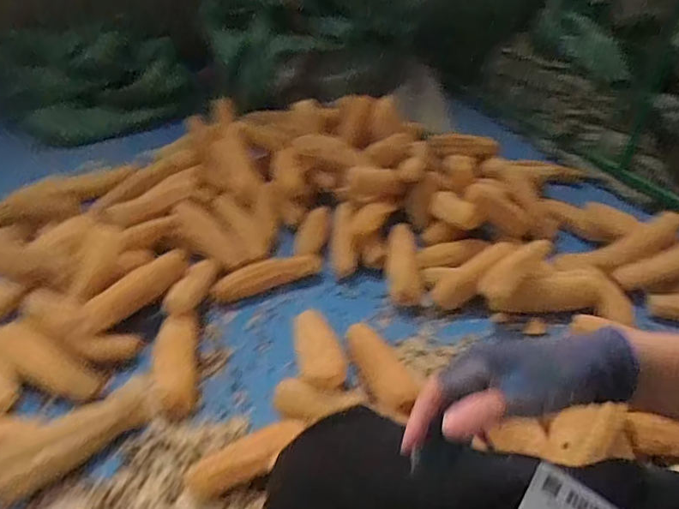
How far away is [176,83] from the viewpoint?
223.5cm

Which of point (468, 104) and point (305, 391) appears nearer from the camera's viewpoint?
point (305, 391)

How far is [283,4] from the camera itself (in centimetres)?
187.6

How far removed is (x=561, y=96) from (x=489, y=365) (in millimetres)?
1833

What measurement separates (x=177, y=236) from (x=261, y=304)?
0.971ft

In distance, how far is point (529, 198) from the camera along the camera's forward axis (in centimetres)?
141.1

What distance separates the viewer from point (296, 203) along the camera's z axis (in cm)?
146.3

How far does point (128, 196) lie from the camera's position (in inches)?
55.23

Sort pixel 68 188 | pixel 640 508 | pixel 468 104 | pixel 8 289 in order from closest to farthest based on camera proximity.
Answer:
pixel 640 508 → pixel 8 289 → pixel 68 188 → pixel 468 104

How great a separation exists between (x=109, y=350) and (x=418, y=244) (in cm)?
74.4

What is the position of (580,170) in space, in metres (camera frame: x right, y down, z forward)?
(0.866, -0.300, 1.750)

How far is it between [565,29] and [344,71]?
876 mm

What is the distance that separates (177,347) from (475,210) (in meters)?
0.749

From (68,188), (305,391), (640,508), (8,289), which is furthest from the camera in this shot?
(68,188)

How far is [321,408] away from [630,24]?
5.156ft

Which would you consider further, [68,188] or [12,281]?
[68,188]

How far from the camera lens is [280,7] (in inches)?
74.82

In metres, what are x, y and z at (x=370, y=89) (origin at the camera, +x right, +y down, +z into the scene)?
(0.147, -0.764, 2.310)

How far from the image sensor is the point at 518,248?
1.162 meters

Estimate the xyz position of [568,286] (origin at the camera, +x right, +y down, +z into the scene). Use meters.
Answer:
(0.542, 0.076, 1.154)

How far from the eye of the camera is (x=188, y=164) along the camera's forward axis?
1428 millimetres

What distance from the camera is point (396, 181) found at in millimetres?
1382
